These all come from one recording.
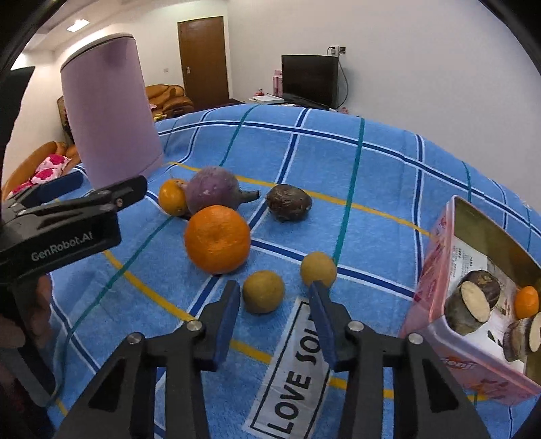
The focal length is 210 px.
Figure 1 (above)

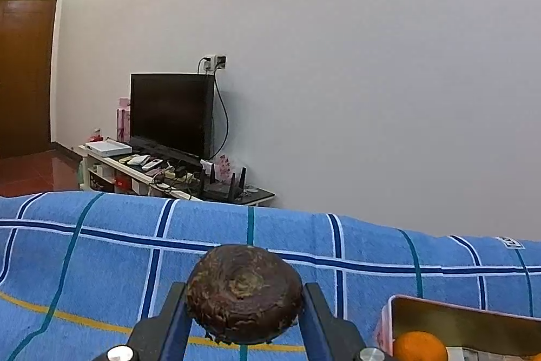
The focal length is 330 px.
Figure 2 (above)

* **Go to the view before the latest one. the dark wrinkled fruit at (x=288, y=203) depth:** 17 cm
